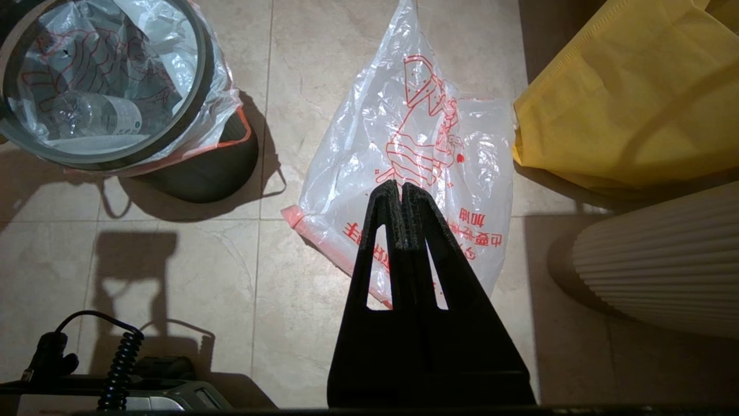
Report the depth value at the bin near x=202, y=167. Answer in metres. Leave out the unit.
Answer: 0.556
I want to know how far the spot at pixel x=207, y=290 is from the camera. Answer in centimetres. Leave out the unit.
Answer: 65.1
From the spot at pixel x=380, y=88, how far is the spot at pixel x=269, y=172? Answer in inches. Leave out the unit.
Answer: 10.1
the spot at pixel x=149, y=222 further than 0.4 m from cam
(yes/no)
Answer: yes
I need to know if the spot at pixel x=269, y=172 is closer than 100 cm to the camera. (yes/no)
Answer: yes
